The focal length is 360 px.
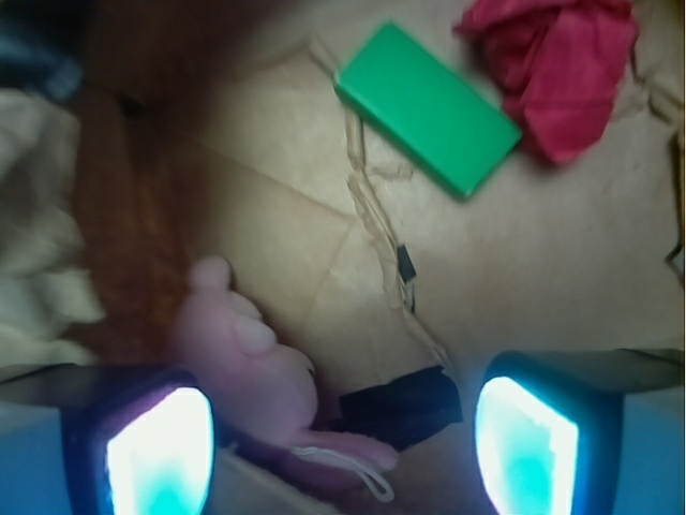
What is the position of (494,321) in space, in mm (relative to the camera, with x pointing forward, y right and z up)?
(134, 65, -23)

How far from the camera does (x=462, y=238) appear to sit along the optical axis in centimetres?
13.4

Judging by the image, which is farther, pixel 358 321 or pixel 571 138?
pixel 358 321

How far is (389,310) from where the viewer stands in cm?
14.2

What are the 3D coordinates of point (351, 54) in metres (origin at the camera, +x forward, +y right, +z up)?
(0.134, 0.010, 0.080)

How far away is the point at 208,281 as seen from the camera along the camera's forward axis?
0.14m

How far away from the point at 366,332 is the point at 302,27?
0.12 meters

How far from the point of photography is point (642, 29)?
0.354 feet

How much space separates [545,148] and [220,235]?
128mm

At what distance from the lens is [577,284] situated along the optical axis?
12.6 cm

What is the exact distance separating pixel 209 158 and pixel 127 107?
0.137ft

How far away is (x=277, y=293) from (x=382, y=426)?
7.1 cm

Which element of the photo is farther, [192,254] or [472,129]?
[192,254]

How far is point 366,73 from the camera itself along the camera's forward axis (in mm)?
122

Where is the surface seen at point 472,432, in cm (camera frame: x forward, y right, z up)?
(13.9, 5.9, -6.9)

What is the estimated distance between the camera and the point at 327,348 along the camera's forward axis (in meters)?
0.15

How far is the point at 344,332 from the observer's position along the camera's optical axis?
0.483ft

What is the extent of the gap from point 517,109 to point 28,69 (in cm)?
13.1

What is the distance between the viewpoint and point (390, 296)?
141mm

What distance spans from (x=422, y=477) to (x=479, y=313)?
0.07 m
